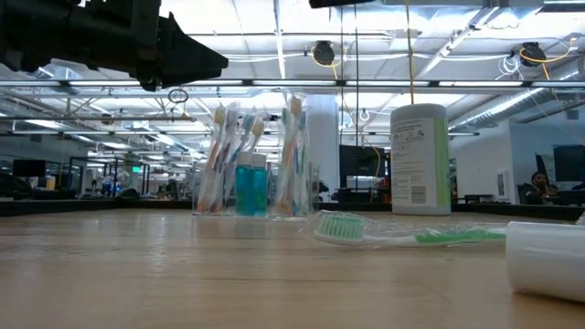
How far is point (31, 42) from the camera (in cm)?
28.5
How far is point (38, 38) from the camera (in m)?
0.284
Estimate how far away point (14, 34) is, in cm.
27.8
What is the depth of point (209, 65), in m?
0.338
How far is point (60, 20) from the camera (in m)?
0.285
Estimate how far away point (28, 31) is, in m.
0.279
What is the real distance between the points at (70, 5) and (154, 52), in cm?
12.1
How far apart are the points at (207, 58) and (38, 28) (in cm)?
15.3
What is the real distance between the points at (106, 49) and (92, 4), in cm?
4.5
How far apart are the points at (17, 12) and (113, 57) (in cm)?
8.0
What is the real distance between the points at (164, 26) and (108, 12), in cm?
6.5
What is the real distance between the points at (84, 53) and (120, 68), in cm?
3.4
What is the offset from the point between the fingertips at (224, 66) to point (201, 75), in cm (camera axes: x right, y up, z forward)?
-3.2, -0.8, 1.0
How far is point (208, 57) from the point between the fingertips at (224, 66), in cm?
3.7
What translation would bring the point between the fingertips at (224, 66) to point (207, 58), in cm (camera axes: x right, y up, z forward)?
-1.1, -0.4, -3.7
